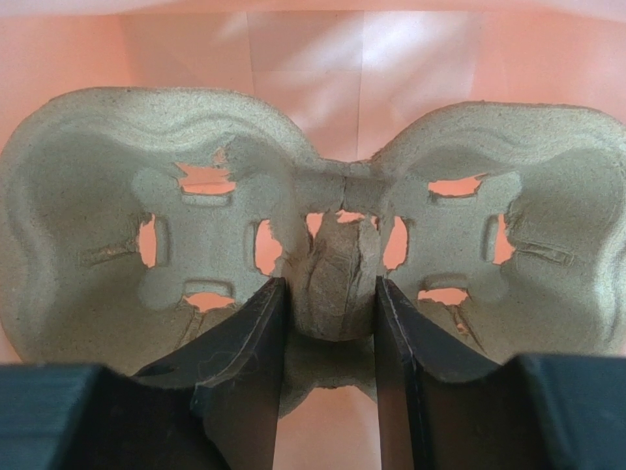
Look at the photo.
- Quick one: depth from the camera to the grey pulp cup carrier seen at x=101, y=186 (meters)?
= 0.139
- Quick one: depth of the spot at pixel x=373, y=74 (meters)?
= 0.261
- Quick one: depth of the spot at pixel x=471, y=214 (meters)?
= 0.163
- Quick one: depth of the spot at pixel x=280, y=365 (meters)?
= 0.108
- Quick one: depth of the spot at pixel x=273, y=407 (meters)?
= 0.095
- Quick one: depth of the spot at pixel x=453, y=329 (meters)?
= 0.164
